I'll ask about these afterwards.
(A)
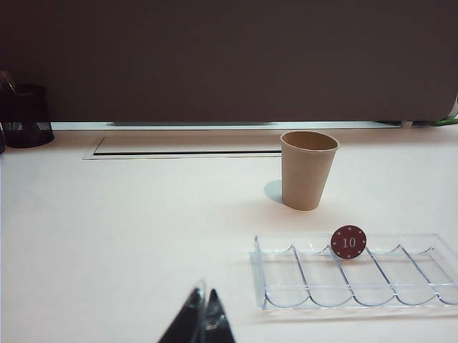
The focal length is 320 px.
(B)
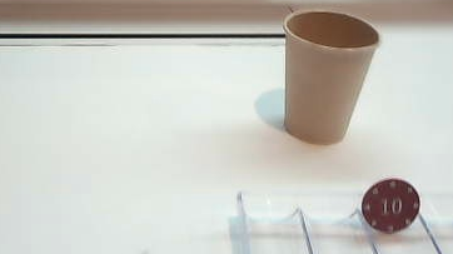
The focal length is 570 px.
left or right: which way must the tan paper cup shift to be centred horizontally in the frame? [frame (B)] left
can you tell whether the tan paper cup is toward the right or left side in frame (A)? right
